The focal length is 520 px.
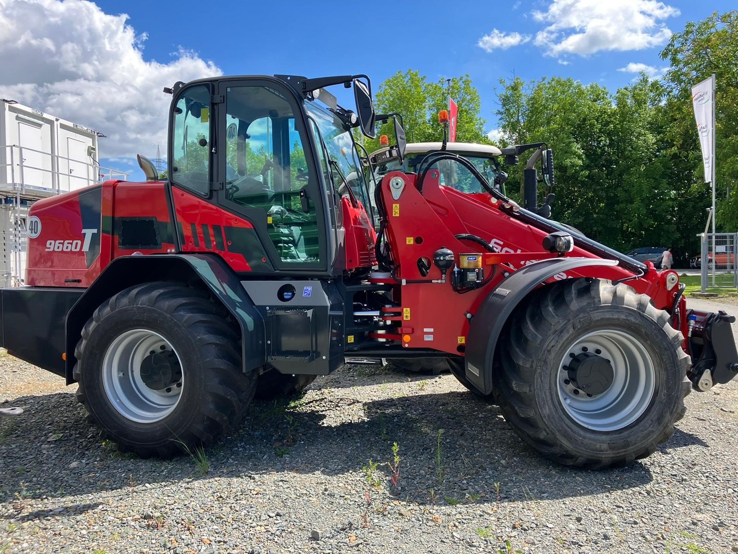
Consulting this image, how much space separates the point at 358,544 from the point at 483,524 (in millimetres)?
692

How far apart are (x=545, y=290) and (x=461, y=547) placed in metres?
1.86

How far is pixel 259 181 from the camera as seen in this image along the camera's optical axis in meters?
4.01

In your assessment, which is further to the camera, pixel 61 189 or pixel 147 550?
pixel 61 189

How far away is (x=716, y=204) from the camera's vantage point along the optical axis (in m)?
21.8

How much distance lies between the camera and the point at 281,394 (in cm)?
514

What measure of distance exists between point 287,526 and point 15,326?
3.14m

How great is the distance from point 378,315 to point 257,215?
1.22m

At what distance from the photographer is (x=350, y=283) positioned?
4.34 meters

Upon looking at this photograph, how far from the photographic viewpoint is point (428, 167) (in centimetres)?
410

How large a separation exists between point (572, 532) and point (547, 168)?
323 cm

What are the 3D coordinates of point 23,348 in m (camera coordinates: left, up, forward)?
(2.90, -0.60, 4.34)

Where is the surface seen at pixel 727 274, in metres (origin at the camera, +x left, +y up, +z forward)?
(-11.21, 0.06, 16.17)

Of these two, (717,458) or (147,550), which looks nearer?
(147,550)

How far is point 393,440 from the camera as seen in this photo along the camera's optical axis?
159 inches

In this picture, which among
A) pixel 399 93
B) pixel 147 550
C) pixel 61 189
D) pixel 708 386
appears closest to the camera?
pixel 147 550

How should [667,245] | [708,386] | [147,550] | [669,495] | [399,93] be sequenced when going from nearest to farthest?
1. [147,550]
2. [669,495]
3. [708,386]
4. [399,93]
5. [667,245]

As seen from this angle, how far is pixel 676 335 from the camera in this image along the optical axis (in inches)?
140

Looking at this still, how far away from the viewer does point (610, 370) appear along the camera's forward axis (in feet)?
11.8

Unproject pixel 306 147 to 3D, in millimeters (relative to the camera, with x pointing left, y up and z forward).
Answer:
(482, 990, 3957)

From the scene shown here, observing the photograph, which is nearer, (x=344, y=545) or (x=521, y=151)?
(x=344, y=545)

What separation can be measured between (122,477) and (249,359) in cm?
113

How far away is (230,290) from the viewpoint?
380 centimetres
